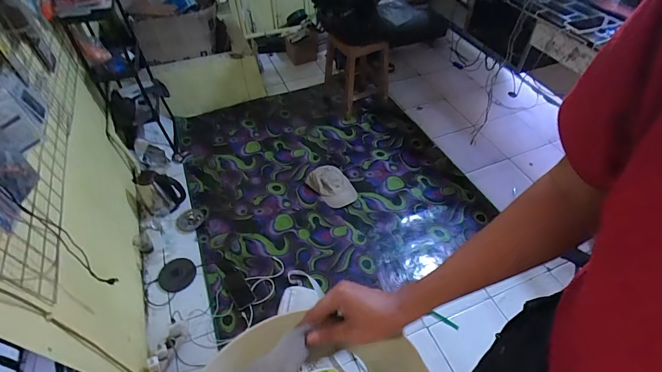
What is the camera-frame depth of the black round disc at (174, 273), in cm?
146.7
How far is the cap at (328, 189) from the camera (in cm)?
174.0
